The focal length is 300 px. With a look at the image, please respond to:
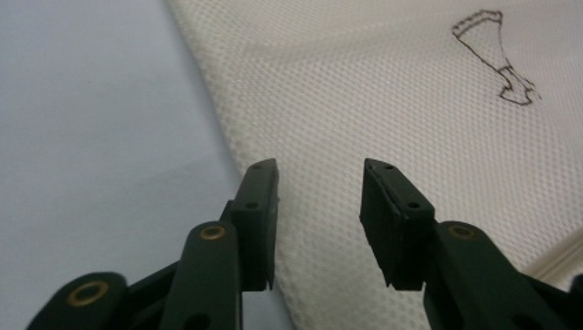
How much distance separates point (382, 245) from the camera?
0.082 m

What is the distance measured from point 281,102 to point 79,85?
9.5 cm

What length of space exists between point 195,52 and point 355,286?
0.136m

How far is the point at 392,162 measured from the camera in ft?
0.515

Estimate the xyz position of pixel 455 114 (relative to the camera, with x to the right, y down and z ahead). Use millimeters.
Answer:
(103, -32, 186)

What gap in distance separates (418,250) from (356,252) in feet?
0.148

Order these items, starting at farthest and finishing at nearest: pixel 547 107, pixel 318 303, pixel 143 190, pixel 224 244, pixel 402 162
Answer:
pixel 547 107
pixel 402 162
pixel 143 190
pixel 318 303
pixel 224 244

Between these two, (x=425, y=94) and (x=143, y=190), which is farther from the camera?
(x=425, y=94)

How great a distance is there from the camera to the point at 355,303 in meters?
0.104

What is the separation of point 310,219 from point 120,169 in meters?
0.084

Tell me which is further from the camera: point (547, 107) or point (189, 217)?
point (547, 107)

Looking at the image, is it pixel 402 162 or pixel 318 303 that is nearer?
pixel 318 303

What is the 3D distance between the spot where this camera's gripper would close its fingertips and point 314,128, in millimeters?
45

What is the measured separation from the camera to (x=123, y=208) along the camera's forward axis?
0.403ft

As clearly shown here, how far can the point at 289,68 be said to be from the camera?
0.164 metres

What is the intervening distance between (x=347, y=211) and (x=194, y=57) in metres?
0.112

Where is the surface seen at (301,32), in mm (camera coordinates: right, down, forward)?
(6, -79, 178)

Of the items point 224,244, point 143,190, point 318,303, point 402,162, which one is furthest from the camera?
point 402,162

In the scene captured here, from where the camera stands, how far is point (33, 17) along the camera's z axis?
14.6 cm

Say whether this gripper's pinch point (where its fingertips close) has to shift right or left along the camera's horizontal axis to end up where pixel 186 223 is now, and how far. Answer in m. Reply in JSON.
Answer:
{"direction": "left", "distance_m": 0.054}

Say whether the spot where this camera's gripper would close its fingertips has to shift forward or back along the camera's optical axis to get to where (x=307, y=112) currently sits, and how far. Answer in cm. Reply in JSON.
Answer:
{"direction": "forward", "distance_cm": 4.3}

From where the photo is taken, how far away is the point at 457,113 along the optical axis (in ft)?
0.611

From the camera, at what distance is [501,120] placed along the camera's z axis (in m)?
0.192

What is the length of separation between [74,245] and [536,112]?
0.274m

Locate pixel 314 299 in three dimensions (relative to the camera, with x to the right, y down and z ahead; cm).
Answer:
(0.8, 4.5, 10.0)

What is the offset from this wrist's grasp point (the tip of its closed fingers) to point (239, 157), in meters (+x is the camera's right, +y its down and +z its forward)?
(-0.033, -0.011, 0.025)

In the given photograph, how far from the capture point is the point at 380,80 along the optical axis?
178 millimetres
